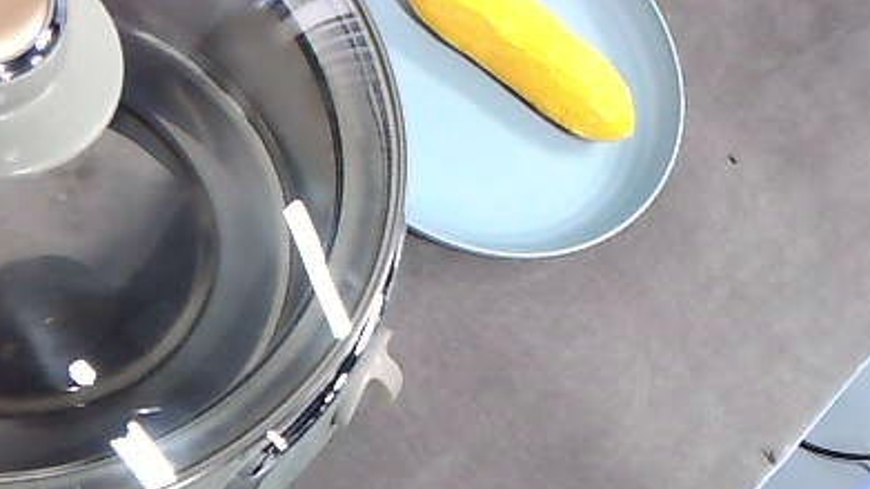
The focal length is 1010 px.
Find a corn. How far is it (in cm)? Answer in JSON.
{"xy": [517, 36], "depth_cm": 47.1}
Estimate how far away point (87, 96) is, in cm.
26.8
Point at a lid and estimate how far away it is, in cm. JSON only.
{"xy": [54, 196], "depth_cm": 36.1}
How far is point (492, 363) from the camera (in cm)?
46.6
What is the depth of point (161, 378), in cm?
35.2
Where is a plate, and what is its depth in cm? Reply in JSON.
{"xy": [477, 172], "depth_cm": 48.3}
